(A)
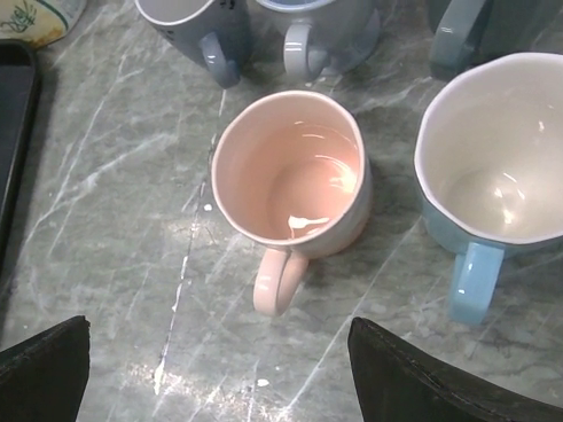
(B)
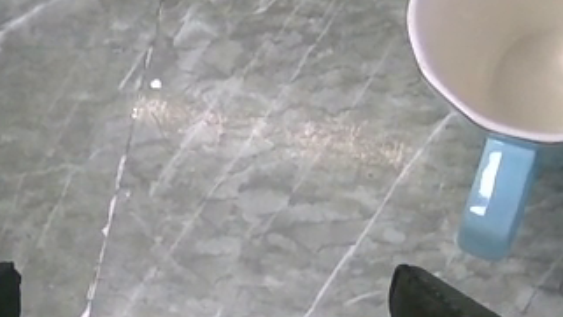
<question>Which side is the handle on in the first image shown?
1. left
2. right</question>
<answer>2.</answer>
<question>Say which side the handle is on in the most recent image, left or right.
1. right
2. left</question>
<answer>1.</answer>
